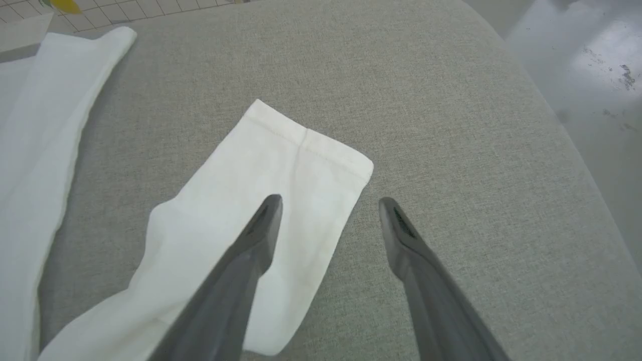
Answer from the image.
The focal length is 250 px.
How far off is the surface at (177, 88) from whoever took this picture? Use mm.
It's about 190mm away.

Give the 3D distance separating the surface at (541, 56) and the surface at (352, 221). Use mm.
Somewhere around 954mm.

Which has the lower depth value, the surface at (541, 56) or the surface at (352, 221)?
The surface at (352, 221) is closer to the camera.

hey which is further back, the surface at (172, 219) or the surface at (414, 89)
Probably the surface at (414, 89).

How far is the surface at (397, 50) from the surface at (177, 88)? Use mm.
It comes to 188mm.

